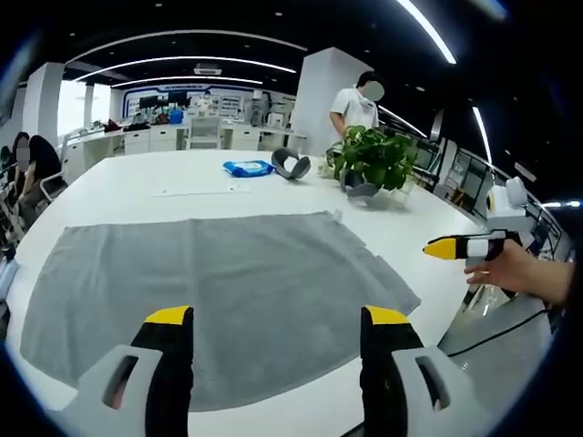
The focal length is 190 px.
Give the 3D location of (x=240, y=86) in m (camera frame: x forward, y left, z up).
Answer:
(5.065, 1.439, 4.431)

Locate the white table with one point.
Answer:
[137, 187]

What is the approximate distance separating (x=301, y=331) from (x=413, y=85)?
15.242 feet

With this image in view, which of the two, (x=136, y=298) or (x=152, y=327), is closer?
(x=152, y=327)

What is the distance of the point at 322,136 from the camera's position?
2851 mm

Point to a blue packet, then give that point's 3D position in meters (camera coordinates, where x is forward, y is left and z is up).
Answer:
[248, 167], at (0.677, 0.134, 0.195)

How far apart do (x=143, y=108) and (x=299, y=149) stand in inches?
187.95

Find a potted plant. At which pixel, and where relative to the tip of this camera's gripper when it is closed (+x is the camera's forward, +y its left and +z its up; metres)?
(373, 164), offset (0.508, -0.327, 0.260)

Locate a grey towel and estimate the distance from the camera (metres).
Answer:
(219, 291), 0.241 metres

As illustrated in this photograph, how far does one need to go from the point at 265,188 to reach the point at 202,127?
7.502ft

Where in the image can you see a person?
[355, 107]

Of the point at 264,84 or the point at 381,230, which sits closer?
the point at 381,230

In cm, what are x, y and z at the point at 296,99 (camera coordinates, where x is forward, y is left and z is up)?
(342.9, -23.7, 252.6)

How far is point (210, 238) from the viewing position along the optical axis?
1.101ft

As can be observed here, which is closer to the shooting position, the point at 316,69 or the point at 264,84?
the point at 316,69

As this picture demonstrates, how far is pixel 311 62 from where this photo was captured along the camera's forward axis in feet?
9.374

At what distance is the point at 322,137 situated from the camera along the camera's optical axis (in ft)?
9.391

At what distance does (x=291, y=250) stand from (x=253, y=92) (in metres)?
6.679

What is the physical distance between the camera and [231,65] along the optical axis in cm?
425.1

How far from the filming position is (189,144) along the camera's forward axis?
2256mm

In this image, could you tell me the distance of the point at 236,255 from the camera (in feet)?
1.024

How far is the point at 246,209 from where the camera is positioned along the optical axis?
1.500 feet
